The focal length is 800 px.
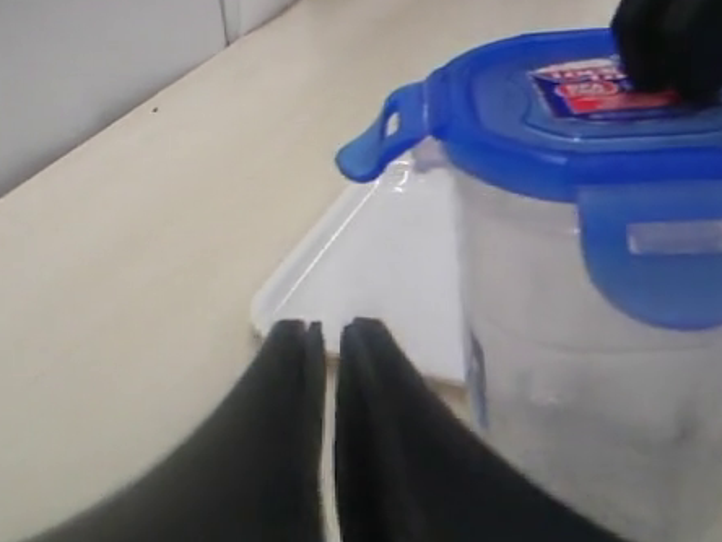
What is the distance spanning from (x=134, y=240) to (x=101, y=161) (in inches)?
5.24

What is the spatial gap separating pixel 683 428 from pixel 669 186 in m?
0.07

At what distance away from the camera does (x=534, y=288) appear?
17.3 cm

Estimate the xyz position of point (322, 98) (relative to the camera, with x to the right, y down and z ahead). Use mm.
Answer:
(-32, -143, 654)

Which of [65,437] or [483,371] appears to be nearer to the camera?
[483,371]

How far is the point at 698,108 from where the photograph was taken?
16.1 centimetres

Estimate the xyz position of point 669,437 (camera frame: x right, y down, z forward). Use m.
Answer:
(0.070, 0.037, 0.191)

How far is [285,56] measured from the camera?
0.76 meters

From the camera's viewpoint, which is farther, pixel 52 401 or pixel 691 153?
pixel 52 401

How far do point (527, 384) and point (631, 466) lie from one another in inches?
1.26

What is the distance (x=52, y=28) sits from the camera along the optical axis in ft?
1.90

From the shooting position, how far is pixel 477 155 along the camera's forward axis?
0.545ft

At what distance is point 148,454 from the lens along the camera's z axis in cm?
34.0

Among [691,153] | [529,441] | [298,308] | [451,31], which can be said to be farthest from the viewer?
[451,31]

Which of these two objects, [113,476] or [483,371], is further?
[113,476]

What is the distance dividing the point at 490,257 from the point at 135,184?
0.42m

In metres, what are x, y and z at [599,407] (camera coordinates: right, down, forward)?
(0.053, 0.030, 0.186)

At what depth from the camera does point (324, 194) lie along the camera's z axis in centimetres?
51.5

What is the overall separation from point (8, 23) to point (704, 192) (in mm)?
528

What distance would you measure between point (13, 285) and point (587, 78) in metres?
0.38

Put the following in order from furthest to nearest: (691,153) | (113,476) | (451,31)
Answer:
1. (451,31)
2. (113,476)
3. (691,153)

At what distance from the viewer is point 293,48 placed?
2.531 feet

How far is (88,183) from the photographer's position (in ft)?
1.85
